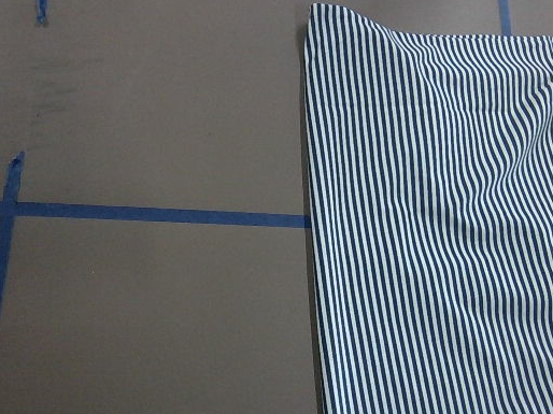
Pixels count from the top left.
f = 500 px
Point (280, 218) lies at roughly 38.0cm from the camera.
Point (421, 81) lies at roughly 42.4cm from the camera.
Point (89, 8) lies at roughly 40.4cm from the camera.
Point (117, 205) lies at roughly 36.7cm from the camera.
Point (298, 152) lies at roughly 39.6cm from the camera.
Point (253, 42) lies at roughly 41.6cm from the camera.
